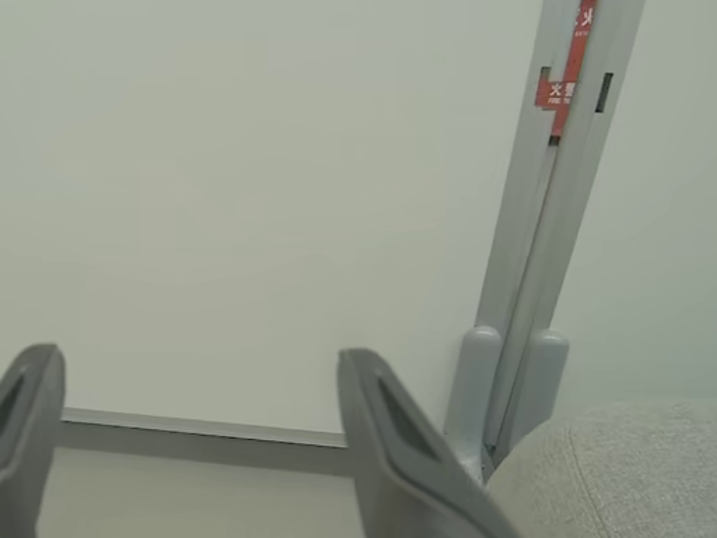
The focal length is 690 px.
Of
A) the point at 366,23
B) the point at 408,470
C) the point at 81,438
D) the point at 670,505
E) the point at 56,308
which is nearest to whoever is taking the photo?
the point at 408,470

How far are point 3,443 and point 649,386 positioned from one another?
0.836m

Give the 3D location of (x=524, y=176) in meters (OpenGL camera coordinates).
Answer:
(0.155, 0.088, -0.735)

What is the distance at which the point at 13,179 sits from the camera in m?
0.681

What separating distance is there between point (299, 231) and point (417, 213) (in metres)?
0.118

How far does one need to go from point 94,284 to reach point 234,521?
319mm

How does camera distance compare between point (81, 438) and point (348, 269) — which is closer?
point (348, 269)

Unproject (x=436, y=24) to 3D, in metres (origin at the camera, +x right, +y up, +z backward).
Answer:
(0.067, 0.220, -0.670)

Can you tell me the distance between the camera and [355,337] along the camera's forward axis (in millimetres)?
784

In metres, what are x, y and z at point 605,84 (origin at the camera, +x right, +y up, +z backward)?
(0.217, 0.166, -0.706)

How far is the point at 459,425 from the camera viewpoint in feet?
2.692

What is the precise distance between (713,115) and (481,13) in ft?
0.759

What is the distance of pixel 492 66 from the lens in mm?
691

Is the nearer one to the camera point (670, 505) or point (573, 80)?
point (670, 505)

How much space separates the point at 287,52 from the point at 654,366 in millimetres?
510

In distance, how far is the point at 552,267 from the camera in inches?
30.37

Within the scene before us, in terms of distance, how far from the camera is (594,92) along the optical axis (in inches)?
27.89

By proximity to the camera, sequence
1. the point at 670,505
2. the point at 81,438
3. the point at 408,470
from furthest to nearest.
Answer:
the point at 81,438, the point at 670,505, the point at 408,470

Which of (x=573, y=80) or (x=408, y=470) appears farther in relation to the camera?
(x=573, y=80)

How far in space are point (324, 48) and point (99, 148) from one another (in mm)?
244

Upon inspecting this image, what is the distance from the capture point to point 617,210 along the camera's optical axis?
751 mm

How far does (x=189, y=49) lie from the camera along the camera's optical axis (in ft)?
2.147

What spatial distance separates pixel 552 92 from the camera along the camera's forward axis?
708 mm
